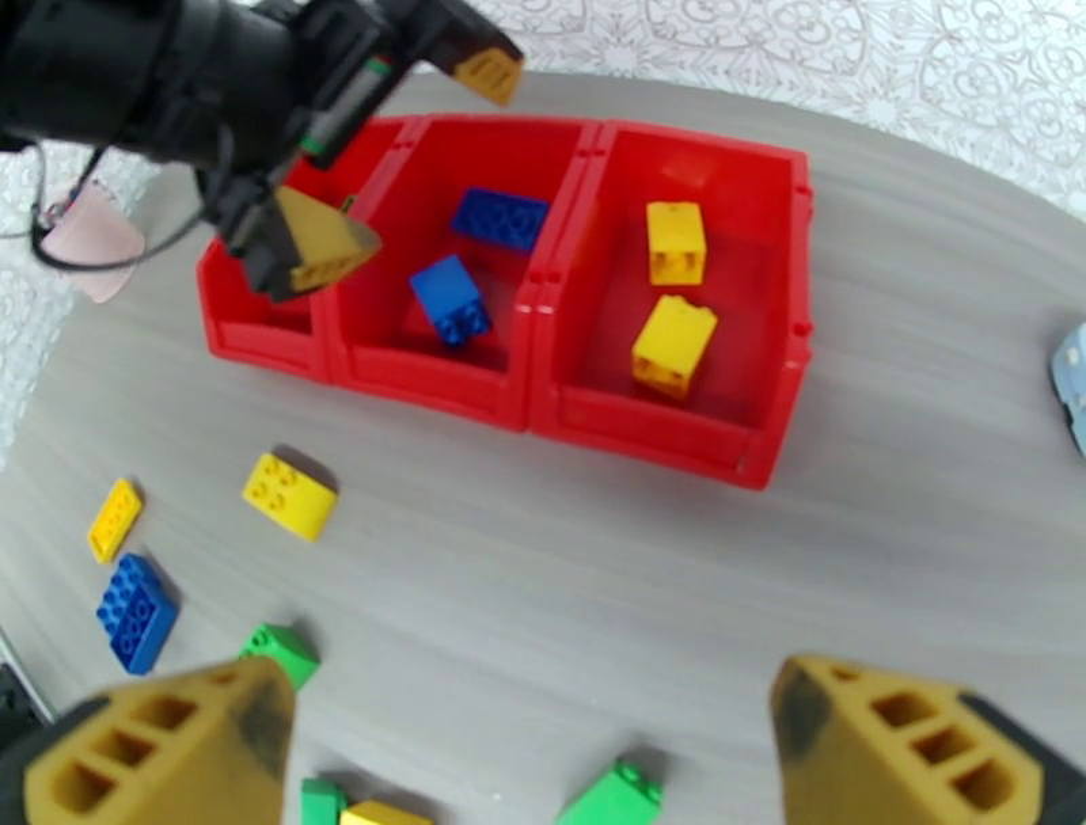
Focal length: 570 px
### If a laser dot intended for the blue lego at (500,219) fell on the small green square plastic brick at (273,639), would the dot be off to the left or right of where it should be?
Left.

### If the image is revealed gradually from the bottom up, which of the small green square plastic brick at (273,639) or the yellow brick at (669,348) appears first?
The small green square plastic brick.

